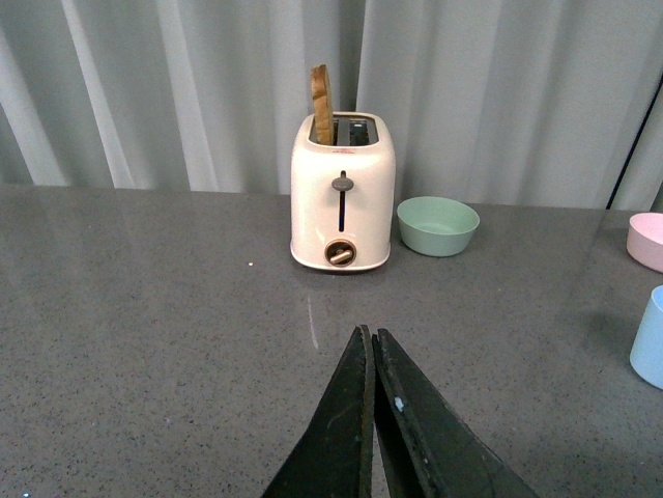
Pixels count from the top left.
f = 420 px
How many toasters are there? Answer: There is one toaster.
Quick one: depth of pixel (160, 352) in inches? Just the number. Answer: 17.0
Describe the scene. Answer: A cream toaster with a piece of bread sticking out of the top stands on a dark speckled surface, with a green bowl beside it. A pink container and a light blue cup are partly visible at the right edge. Pale grey curtains hang behind, and dark gripper fingers reach in from the bottom.
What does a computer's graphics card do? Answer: It processes and produces the images shown on the screen.
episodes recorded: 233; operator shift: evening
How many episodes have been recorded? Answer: 233 episodes
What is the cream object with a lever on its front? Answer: It is a toaster.
